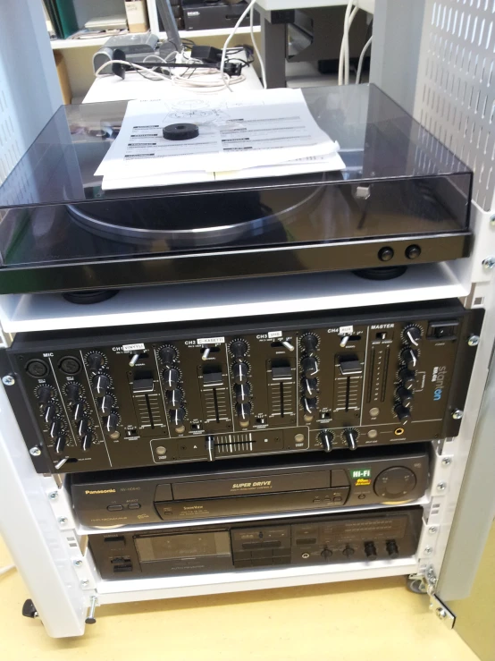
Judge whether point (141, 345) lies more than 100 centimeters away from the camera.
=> no
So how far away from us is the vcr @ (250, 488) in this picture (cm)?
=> I'd say 96.6 centimeters.
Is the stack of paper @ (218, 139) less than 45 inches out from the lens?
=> yes
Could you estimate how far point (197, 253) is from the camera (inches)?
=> 31.8 inches.
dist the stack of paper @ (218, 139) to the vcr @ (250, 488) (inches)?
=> Close to 16.0 inches.
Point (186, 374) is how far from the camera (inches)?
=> That's 34.1 inches.
